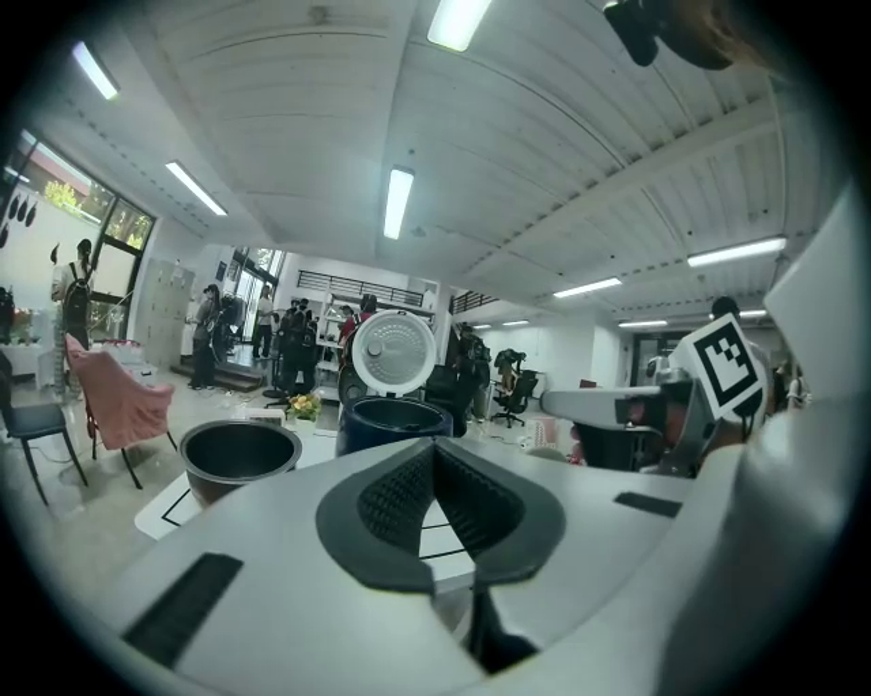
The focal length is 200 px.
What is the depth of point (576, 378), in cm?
451.5
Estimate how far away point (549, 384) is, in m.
4.986
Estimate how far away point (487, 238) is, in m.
2.827
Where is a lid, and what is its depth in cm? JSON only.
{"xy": [395, 344], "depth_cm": 65.6}
